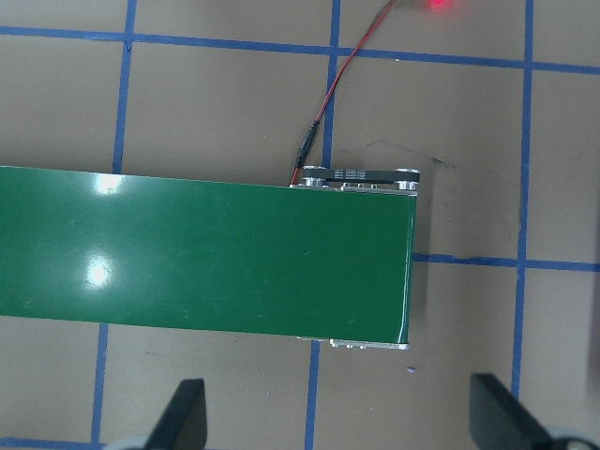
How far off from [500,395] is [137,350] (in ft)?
1.504

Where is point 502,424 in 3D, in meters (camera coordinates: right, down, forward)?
(0.056, 0.056, 0.121)

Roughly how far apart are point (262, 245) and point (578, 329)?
0.393m

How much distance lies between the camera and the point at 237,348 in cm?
50.4

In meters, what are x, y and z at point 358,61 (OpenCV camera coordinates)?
(0.065, -0.195, 0.518)

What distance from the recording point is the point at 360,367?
1.665 feet

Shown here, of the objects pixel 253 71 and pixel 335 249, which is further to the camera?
pixel 253 71

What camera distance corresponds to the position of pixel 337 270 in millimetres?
442

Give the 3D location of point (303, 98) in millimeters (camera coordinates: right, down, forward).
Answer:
(-1, -149, 515)

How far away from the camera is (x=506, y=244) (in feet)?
1.696

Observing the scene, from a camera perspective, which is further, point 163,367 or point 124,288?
point 163,367

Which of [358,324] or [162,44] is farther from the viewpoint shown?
[162,44]

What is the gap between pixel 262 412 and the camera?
1.649 ft

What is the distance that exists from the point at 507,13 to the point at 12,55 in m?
0.594

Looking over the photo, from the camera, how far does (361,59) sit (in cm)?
51.8

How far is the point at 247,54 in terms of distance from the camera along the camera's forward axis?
0.514 meters

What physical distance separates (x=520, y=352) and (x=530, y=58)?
1.160 feet

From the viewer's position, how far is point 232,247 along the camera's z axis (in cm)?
43.9

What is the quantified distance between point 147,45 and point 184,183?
7.68 inches

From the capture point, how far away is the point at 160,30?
1.682ft

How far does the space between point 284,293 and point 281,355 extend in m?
0.106
